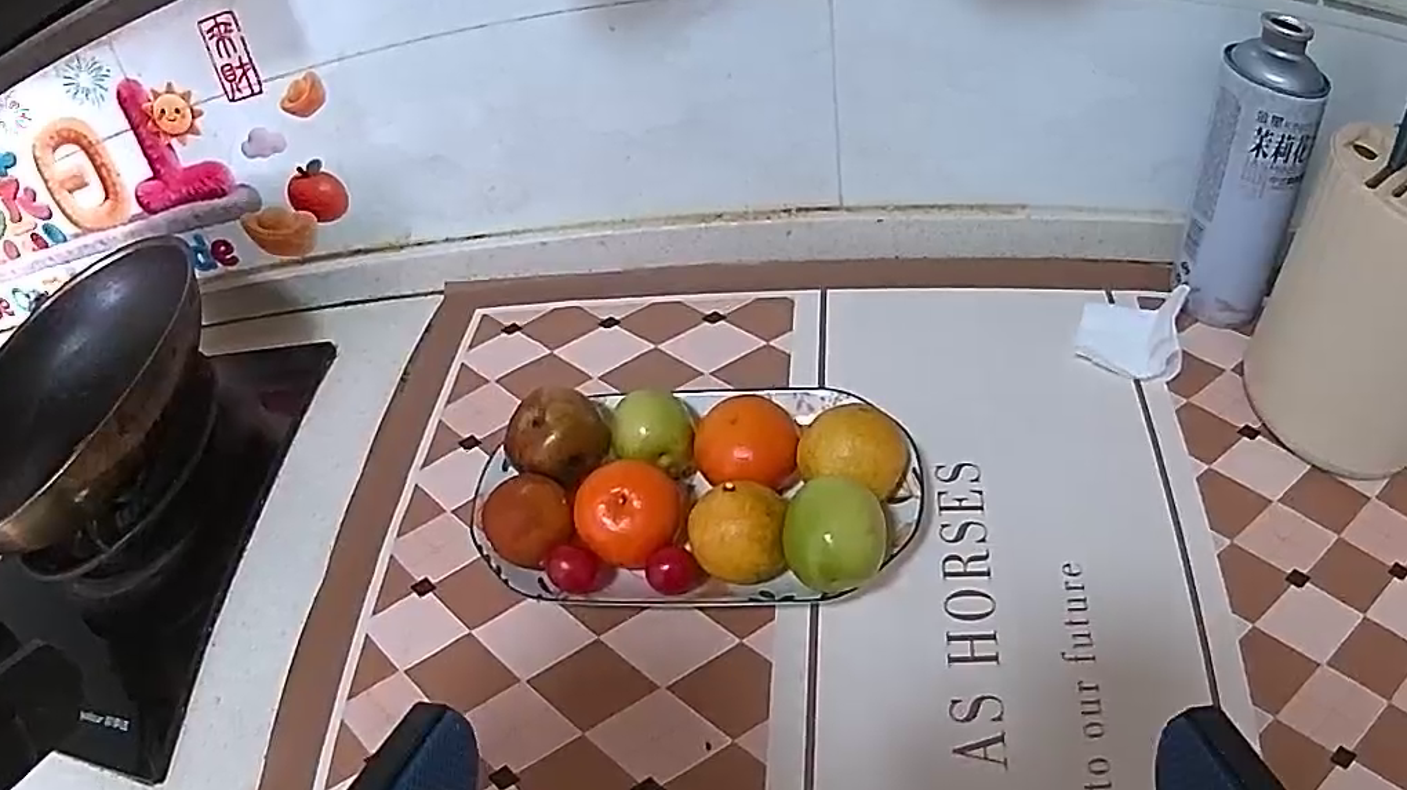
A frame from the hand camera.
Operator: If the robot visits the brownish mottled fruit at (x=557, y=429) first and then the larger green apple at (x=833, y=534), which way does it travel between them, left or right?
Robot: right
Operator: From the camera's view, which of right or left makes the statement 'the glossy orange at (x=625, y=512) lies to the ___ of the crumpled tissue' untrue?
Robot: right
